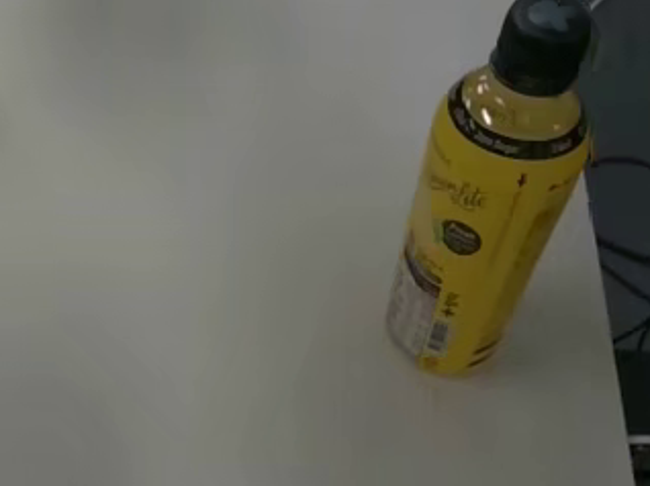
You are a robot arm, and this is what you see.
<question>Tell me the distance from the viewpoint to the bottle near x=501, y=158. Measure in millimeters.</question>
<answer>Approximately 302 millimeters.</answer>
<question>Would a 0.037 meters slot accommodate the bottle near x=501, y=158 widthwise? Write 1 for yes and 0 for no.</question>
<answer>0</answer>
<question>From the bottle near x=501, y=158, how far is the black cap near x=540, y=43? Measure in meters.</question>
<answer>Approximately 0.044 meters.</answer>
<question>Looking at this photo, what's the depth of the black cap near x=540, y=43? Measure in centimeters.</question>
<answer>Approximately 27.3 centimeters.</answer>
